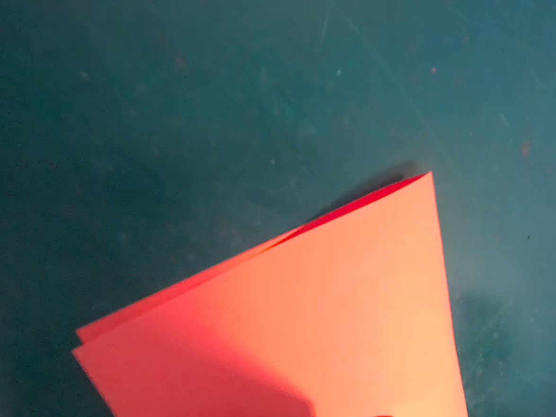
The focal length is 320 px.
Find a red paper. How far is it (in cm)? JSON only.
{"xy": [306, 316], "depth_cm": 8.8}
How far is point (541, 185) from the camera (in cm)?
12.9
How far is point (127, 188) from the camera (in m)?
0.066
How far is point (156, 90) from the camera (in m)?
0.065
